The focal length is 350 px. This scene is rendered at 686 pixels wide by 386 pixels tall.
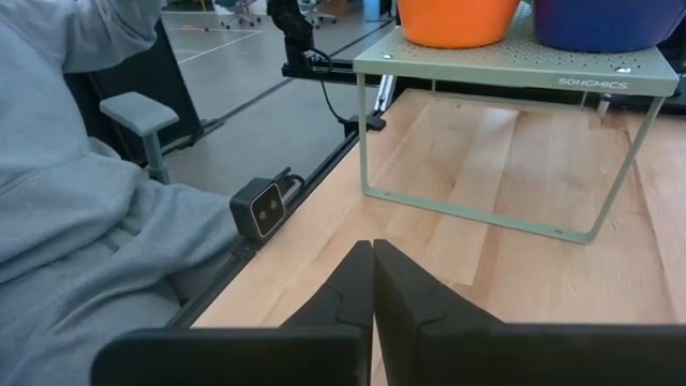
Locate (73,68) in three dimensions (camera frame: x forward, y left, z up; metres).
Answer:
(0.631, 0.488, 0.235)

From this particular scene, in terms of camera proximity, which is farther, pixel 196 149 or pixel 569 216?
pixel 196 149

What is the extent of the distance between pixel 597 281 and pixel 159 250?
62.0 centimetres

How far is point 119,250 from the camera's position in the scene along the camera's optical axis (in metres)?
0.58

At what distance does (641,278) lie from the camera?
0.29 metres

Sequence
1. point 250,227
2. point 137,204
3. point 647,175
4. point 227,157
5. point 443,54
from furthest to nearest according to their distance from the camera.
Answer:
point 227,157
point 137,204
point 647,175
point 250,227
point 443,54

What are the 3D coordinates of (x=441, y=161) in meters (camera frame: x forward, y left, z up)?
(0.451, -0.131, 0.046)

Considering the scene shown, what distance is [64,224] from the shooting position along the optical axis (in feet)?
1.84

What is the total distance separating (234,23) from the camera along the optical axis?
5716 mm

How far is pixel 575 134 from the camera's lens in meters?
0.48

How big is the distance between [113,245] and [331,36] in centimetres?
454.3

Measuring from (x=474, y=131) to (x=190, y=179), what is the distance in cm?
193.1

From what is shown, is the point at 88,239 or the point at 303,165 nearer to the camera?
the point at 88,239

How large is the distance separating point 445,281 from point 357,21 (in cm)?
546.4

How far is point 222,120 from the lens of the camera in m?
2.73

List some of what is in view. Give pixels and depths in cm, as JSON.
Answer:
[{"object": "person", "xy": [75, 214], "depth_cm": 57.7}]

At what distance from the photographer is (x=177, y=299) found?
2.087ft

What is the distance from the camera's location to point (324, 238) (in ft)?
1.17
